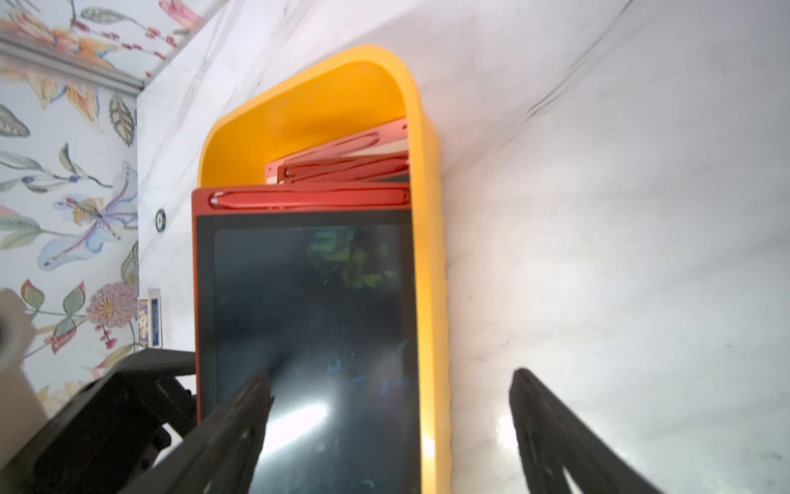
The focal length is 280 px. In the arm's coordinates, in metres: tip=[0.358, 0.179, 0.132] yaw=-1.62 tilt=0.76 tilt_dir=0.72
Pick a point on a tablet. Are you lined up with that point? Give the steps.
Tablet: at (305, 304)
Spot straight below the gripper: (480, 324)
Offset right in the image ~ -0.073 m
Offset up in the image ~ 0.018 m
Image right, in the arm's axes = (cos(yaw), sin(yaw)) = (cos(-1.62), sin(-1.62)) = (-0.049, -0.999)
Image up, in the arm's axes = (-sin(yaw), cos(yaw)) = (0.999, -0.049)
Move = offset right * image right + offset up * image up = -0.073 * (-0.049, -0.999) + 0.018 * (0.999, -0.049) = (0.022, 0.072) m
Goal = tip + move = (0.358, 0.179) + (0.022, 0.072) = (0.380, 0.251) m
Distance to move = sqrt(0.022**2 + 0.072**2) = 0.075 m
Lined up (within 0.02 m)? 0.075 >= 0.02, so no
